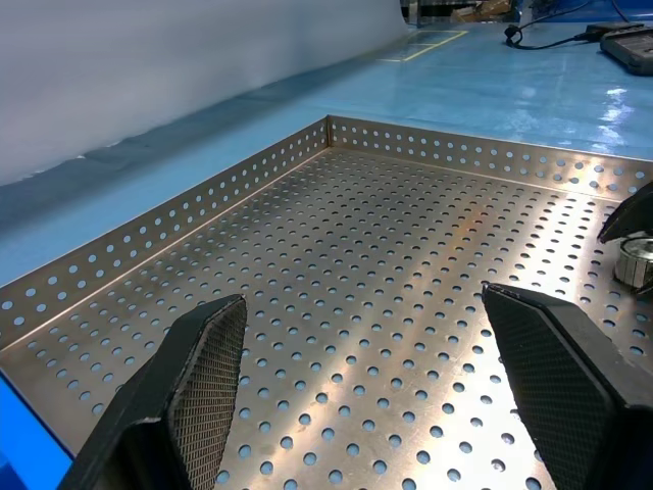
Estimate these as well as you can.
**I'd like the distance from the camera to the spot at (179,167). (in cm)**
I'd estimate 48.7 centimetres.

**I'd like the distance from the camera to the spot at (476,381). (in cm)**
I'd estimate 21.4 centimetres.

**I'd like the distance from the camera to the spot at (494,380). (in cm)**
I'd estimate 21.5 centimetres.

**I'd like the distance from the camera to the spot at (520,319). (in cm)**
I'd estimate 8.7 centimetres.

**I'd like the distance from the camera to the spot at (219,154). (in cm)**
I'd estimate 51.3 centimetres.

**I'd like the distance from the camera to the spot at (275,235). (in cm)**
I'd estimate 33.6 centimetres.

